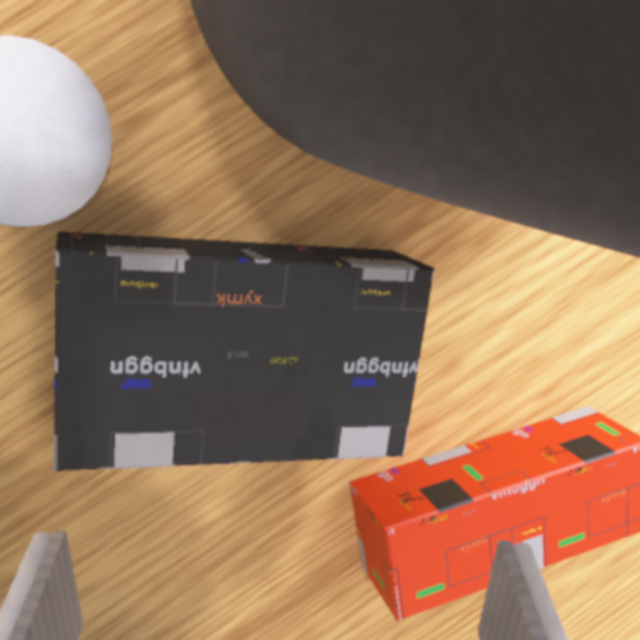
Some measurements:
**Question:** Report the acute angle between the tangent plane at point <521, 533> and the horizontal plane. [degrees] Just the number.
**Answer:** 0

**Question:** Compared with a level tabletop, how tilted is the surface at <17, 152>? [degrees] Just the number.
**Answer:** 9

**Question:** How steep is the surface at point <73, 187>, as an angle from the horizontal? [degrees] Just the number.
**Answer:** 51

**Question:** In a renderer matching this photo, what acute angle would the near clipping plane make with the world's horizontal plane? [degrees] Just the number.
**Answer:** 25

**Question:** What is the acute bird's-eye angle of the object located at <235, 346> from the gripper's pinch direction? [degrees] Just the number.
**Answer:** 5

